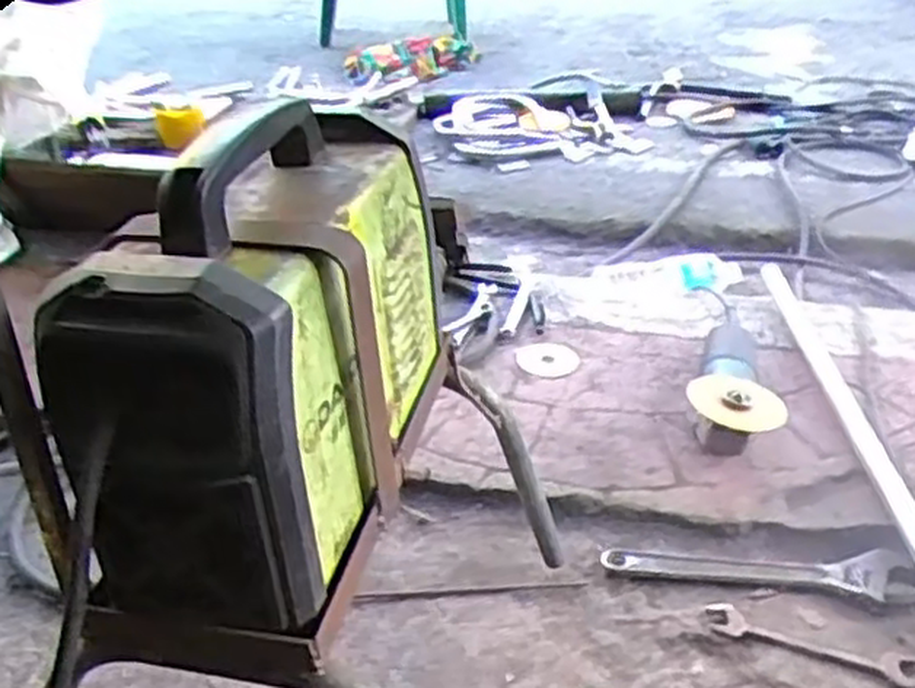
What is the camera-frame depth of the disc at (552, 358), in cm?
115.6
